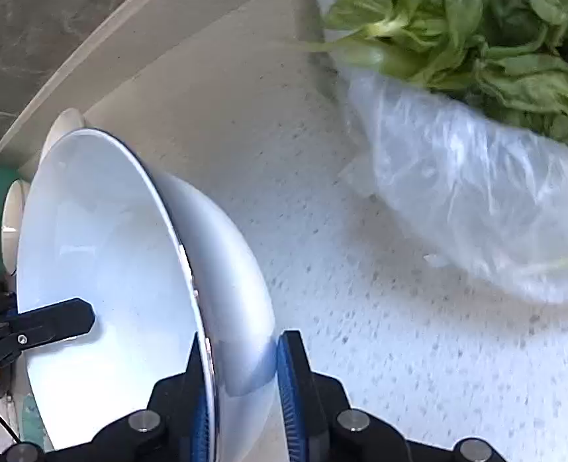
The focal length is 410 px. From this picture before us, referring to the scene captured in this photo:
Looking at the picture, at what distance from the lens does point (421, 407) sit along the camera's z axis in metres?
0.164

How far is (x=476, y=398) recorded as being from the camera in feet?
0.473

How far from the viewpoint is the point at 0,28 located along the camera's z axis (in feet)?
0.792

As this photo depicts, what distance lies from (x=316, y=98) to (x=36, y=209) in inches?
6.30

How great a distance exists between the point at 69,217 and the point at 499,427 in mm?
213

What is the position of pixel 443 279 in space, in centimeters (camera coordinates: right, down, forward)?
(7.0, 2.0, 16.6)

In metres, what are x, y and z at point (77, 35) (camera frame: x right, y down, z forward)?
(-0.169, -0.167, 0.281)

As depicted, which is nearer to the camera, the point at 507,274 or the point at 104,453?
the point at 104,453

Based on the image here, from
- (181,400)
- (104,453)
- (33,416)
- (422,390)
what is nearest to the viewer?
(104,453)

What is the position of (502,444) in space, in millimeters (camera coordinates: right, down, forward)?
(91, 84, 131)

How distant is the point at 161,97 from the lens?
313 millimetres

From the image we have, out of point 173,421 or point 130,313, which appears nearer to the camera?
point 173,421

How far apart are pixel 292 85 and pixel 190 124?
92 millimetres

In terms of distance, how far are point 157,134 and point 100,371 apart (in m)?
0.199

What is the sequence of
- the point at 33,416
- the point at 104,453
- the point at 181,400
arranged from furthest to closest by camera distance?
the point at 33,416
the point at 181,400
the point at 104,453

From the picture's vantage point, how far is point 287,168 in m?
0.226

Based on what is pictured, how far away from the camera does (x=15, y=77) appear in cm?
32.4

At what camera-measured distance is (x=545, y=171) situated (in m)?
0.086

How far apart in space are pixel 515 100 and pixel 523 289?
2.26 inches

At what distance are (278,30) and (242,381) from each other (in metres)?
0.218

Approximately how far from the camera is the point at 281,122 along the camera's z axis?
9.10 inches

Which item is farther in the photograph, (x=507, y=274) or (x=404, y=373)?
(x=404, y=373)

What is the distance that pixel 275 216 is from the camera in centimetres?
22.9
